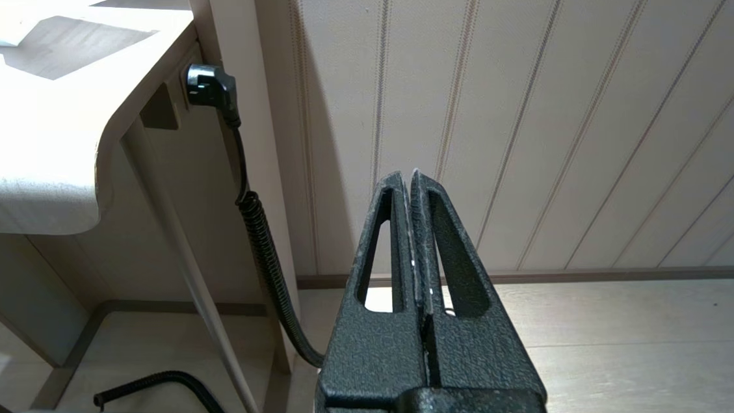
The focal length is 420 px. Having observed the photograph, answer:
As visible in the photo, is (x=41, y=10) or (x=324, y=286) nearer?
(x=41, y=10)

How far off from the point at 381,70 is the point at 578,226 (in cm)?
56.6

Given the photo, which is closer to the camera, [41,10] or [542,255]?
[41,10]

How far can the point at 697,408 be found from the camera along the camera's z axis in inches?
32.40

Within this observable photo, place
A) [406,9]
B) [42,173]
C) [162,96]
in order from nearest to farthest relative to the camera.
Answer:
[42,173], [162,96], [406,9]

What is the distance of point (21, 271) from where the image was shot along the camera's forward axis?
2.627 feet

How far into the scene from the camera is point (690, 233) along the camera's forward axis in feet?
3.015

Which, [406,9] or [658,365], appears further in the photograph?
[658,365]

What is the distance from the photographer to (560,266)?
39.69 inches

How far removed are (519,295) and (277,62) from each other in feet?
2.485

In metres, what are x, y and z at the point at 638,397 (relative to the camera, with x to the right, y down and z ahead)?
(0.549, 0.385, 0.839)

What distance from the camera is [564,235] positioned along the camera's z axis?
36.31 inches

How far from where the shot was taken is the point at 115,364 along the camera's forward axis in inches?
36.66

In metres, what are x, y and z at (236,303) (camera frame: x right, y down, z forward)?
(-0.305, 0.227, 0.990)

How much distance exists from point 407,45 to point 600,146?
403mm

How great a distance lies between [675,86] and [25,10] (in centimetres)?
85.8

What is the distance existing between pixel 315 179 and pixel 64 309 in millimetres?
631

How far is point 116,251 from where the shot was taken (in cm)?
87.7

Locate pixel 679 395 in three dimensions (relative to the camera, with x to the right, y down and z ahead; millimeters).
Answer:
(634, 382, 841)

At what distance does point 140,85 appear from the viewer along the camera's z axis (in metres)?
0.309

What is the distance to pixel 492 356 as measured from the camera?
7.0 centimetres

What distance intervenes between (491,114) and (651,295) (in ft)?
2.191

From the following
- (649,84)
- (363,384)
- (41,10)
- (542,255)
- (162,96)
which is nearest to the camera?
(363,384)
